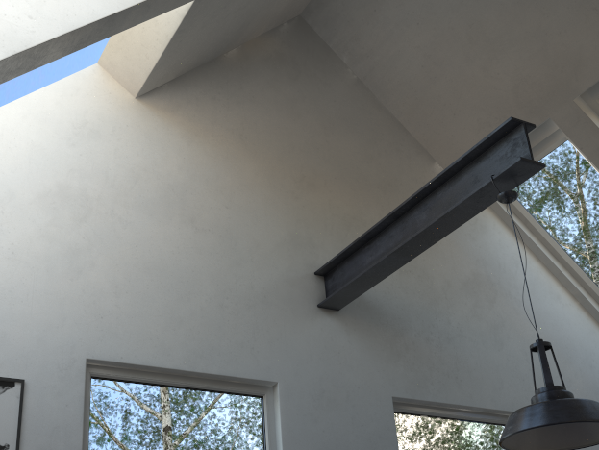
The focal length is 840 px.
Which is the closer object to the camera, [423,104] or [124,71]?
[124,71]

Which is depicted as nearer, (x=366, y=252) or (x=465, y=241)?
(x=366, y=252)

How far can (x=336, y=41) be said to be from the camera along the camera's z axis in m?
5.53

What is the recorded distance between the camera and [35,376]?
3.57m

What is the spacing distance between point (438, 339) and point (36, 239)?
233cm

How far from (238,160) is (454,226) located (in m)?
1.42

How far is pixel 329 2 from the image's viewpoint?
212 inches

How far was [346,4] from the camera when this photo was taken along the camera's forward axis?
534 centimetres

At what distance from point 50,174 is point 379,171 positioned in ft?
6.86

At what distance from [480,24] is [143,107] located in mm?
1990

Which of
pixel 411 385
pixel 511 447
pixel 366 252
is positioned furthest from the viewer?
pixel 411 385

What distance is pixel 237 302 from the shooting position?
14.0ft

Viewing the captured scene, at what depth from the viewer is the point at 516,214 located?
5.64 m

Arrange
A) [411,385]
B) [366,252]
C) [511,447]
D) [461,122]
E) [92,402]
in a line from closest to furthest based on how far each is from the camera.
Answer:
[511,447] < [92,402] < [366,252] < [411,385] < [461,122]

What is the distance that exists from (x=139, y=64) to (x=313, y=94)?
51.0 inches

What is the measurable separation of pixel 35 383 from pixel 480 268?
291 centimetres

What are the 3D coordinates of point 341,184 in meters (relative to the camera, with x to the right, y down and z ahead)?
(0.25, -0.24, 5.05)

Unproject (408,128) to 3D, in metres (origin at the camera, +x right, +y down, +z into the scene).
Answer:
(0.71, -0.63, 5.58)

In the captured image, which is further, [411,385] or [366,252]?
[411,385]

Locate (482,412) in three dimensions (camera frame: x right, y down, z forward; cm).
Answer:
(103, 108, 486)

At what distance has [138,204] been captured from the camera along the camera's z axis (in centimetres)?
425

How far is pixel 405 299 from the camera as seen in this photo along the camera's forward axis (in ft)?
16.0

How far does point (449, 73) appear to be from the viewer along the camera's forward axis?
17.0 ft
